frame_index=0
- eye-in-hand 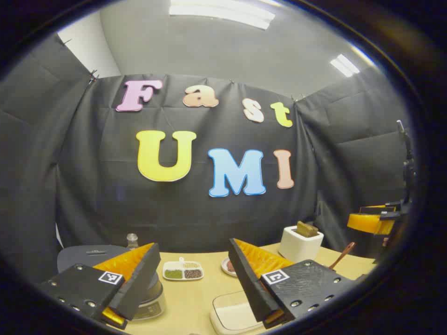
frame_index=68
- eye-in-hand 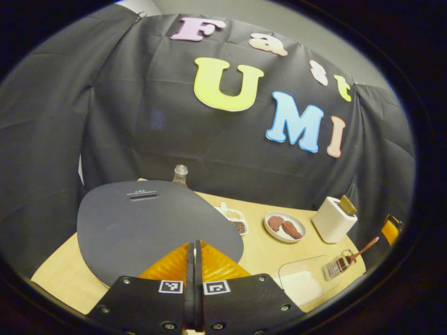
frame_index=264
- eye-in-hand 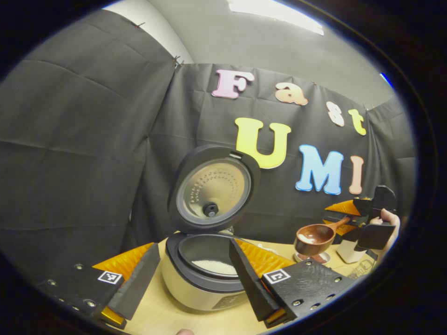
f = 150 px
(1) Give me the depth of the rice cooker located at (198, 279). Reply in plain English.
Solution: 178 mm.
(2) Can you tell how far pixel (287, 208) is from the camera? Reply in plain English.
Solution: I'd say 832 mm.
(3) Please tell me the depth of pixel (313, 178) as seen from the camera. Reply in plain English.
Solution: Around 825 mm.
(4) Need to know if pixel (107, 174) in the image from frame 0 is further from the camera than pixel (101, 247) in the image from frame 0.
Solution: yes
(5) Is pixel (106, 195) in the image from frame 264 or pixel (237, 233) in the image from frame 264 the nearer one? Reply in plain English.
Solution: Looks like pixel (106, 195) in the image from frame 264.
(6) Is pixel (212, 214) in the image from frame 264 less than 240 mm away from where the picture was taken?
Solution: no
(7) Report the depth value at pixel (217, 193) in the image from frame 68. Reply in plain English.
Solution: Estimated at 829 mm.
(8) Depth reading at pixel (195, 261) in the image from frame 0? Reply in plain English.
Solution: Around 582 mm.
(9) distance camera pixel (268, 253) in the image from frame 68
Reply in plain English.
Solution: The camera is 404 mm from pixel (268, 253) in the image from frame 68.
